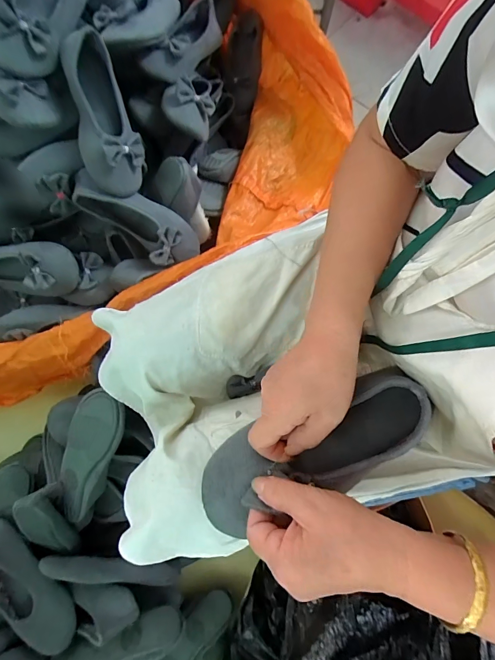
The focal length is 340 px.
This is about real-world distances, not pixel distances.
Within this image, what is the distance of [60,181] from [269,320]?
0.46 m

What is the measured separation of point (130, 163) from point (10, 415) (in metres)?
0.67

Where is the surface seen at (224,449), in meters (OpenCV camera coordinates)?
(-0.022, 0.115, 0.329)

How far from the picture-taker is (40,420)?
2.841 feet

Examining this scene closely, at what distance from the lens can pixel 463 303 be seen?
0.23m

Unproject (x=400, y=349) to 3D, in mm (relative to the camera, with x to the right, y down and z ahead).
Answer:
(128, 17, 287)

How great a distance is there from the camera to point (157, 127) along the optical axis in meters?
0.70

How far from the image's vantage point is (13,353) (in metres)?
0.60

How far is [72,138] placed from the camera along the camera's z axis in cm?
60.5

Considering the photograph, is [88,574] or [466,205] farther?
[88,574]

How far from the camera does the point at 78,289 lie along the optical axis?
0.66 metres

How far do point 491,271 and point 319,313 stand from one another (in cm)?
13.3

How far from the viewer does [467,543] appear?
0.793 feet

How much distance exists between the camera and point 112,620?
1.874ft

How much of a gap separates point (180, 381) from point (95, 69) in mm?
569

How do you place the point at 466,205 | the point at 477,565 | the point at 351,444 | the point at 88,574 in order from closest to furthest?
the point at 466,205 → the point at 477,565 → the point at 351,444 → the point at 88,574

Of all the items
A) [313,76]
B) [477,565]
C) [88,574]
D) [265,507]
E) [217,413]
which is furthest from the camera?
[313,76]

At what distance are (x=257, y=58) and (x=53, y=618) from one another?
130.4 cm

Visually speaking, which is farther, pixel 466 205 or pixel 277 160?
pixel 277 160

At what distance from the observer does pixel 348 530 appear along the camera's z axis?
0.786 feet

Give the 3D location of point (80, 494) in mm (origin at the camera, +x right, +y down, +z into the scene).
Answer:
(-275, 271, 563)

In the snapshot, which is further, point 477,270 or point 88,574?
point 88,574

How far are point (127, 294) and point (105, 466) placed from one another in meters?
0.28
